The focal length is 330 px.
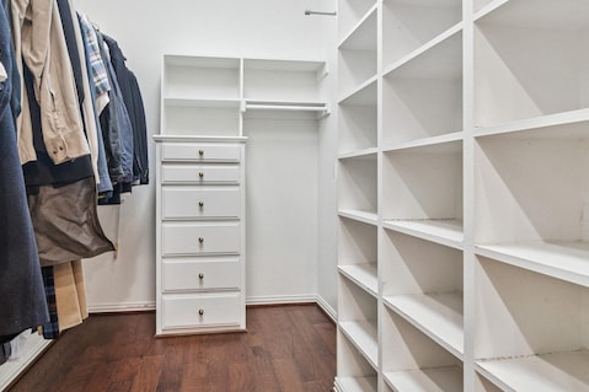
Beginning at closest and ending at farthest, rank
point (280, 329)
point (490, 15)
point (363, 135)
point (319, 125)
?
point (490, 15) → point (363, 135) → point (280, 329) → point (319, 125)

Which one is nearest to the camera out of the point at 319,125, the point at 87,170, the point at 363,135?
the point at 87,170

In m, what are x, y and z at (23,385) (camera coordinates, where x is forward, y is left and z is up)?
(1.52, 1.31, -0.91)

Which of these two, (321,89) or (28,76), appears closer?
(28,76)

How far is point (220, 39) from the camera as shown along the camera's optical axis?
2.43 metres

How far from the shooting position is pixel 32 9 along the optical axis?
0.81m

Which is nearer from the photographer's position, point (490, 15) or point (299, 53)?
point (490, 15)

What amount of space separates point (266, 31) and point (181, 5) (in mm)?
664

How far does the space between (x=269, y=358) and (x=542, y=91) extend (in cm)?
168

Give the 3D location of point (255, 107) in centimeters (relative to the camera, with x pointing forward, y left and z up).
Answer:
(229, 29, 63)

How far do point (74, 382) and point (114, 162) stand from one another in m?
1.15

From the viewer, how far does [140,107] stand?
2036 mm

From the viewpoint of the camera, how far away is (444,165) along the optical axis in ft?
4.02

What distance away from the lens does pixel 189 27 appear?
2378 mm

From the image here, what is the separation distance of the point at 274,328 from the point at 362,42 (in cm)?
176

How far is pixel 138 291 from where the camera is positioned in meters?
2.37

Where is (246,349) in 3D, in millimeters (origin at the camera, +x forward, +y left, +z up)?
(1916, 286, -878)

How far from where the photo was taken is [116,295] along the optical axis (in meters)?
2.34

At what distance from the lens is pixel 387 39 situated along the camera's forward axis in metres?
1.17

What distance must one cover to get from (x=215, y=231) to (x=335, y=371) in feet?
3.35

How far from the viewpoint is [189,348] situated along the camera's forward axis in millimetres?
1903

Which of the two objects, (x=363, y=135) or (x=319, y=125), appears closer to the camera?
(x=363, y=135)

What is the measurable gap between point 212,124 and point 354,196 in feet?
4.40
